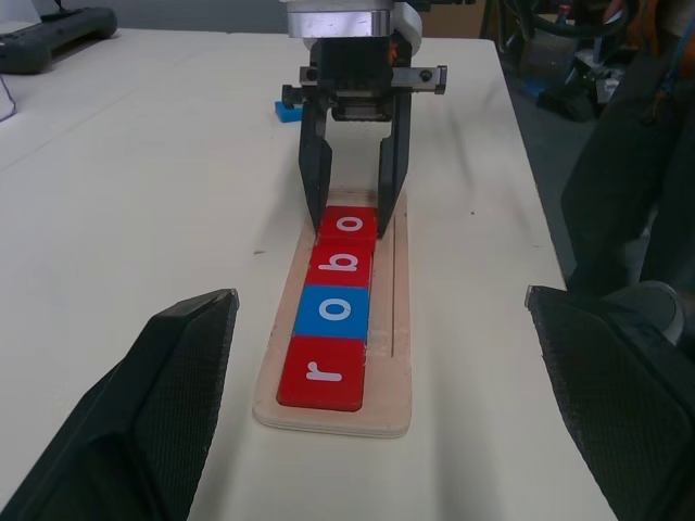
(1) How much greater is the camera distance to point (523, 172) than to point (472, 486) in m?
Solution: approximately 0.174 m
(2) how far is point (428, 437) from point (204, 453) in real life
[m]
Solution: approximately 0.105 m
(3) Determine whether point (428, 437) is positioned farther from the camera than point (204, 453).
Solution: yes
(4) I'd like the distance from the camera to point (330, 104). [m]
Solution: approximately 0.244 m
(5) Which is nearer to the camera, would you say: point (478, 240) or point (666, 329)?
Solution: point (478, 240)
